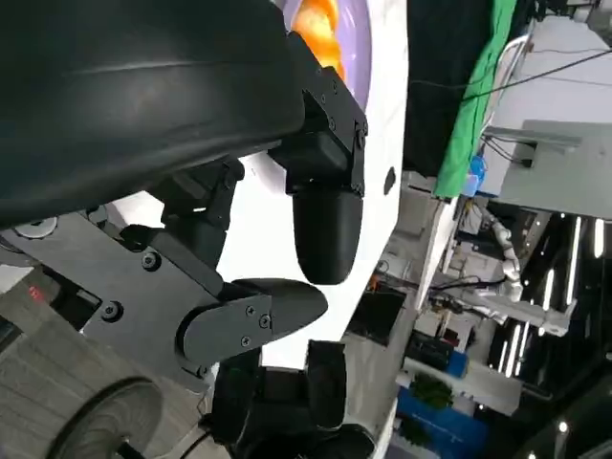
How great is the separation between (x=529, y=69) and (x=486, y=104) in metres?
1.078

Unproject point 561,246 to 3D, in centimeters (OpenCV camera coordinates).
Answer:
(282.5, 17.3, 420.4)

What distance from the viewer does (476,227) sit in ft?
7.769

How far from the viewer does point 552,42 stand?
1.627 metres

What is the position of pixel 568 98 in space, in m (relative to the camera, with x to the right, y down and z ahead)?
(1.255, -0.651, 1.815)

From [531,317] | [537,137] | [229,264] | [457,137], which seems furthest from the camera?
[531,317]

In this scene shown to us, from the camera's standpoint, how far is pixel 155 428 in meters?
1.380

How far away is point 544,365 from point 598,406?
41.13 inches

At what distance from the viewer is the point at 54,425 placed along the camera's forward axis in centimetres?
100.6

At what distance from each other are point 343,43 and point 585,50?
1783 mm

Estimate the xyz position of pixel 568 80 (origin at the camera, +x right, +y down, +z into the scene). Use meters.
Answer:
(1.221, -0.716, 1.766)

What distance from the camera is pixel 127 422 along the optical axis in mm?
1236

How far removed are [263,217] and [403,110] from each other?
434mm

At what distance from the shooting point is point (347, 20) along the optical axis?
368mm

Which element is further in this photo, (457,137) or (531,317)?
(531,317)

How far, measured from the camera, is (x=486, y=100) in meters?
0.946

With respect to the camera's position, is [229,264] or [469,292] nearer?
[229,264]

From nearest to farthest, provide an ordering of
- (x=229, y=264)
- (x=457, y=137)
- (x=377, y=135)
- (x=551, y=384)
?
(x=229, y=264) < (x=377, y=135) < (x=457, y=137) < (x=551, y=384)

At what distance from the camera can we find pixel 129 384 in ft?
3.999

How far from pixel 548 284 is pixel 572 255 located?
0.414m

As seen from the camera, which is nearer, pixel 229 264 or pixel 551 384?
pixel 229 264

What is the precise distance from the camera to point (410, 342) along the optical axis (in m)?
4.649

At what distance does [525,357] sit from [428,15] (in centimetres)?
451.9
